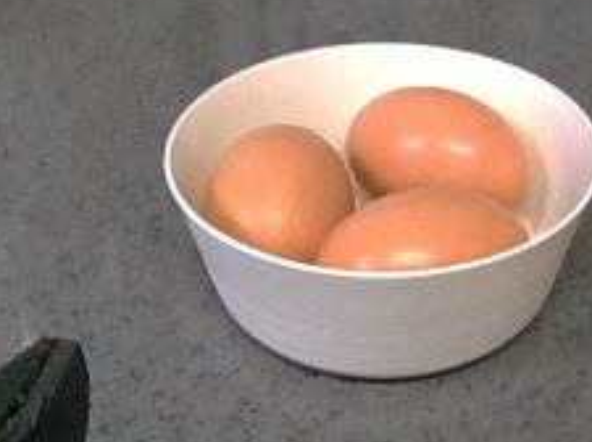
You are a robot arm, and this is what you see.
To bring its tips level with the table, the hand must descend 12 centimetres.
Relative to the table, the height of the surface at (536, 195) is 2 centimetres.
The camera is 20 centimetres above the table.
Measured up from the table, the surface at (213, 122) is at 4 centimetres.
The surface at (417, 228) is 4 centimetres above the table.
